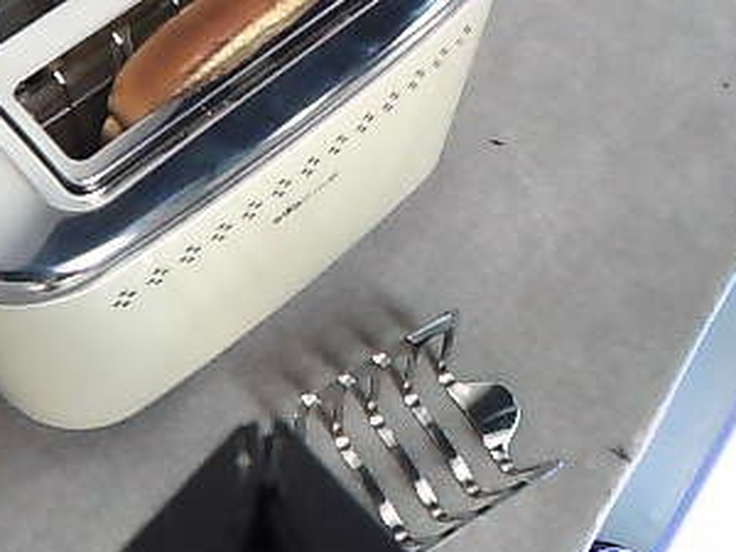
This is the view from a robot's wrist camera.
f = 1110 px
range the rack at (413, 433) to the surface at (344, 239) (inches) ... 3.6
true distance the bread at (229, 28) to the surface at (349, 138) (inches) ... 2.6
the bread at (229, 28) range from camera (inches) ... 13.8
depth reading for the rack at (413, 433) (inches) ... 19.9
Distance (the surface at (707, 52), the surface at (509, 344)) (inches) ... 7.9
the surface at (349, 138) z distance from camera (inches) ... 15.6
